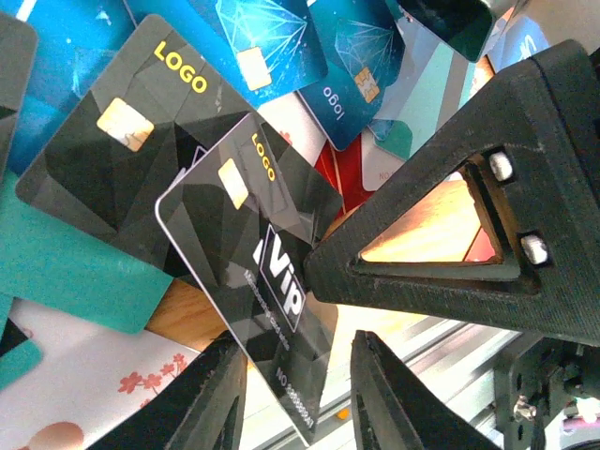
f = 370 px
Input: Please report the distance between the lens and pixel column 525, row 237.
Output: 0.085 meters
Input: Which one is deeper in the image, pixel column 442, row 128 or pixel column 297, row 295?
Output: pixel column 297, row 295
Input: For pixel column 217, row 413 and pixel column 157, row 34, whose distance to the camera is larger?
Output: pixel column 157, row 34
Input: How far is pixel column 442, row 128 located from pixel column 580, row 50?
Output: 0.031 meters
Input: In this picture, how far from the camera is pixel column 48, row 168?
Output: 0.082 meters
